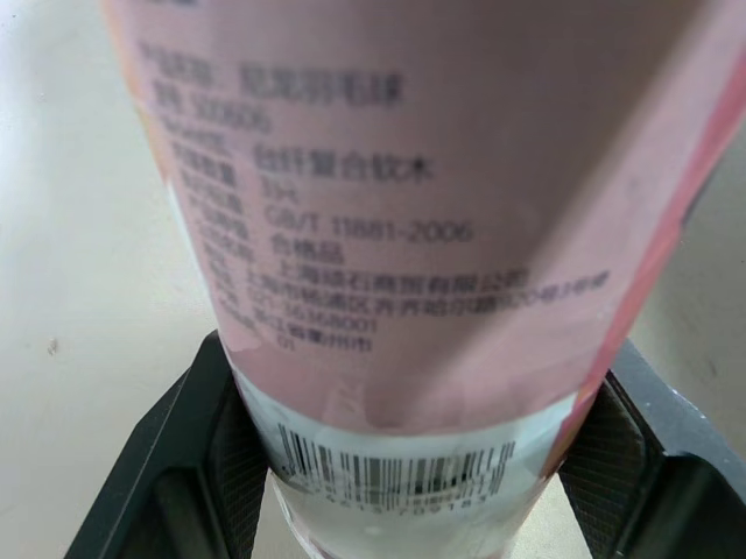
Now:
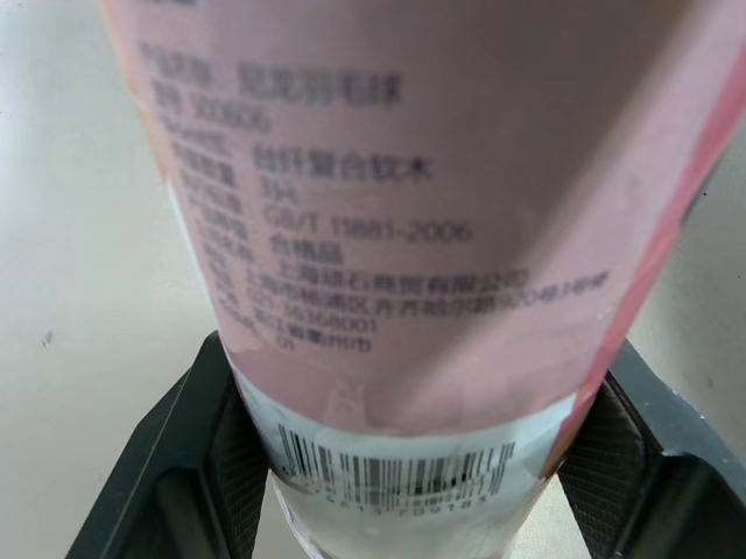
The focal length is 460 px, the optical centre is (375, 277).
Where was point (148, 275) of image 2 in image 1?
[149, 281]
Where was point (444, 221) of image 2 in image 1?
moved
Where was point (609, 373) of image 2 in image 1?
on the gripper
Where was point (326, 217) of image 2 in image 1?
moved
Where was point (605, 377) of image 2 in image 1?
on the gripper
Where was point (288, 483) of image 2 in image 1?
on the gripper
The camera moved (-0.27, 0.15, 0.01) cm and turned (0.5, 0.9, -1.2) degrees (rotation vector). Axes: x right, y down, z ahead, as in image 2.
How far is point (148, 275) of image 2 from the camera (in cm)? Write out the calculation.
Same point in image 1: (149, 281)
Lens distortion: small
Corrected for the turn = (149, 281) rotated by (-0.5, -0.9, 1.2) degrees = (140, 280)
Shift in x = 140 - 148 = -8 px, too small to triangulate
Estimated depth ≈ 13.9 cm
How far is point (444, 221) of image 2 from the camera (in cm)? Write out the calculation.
Same point in image 1: it moved, so can't triangulate
Estimated depth ≈ 4.2 cm
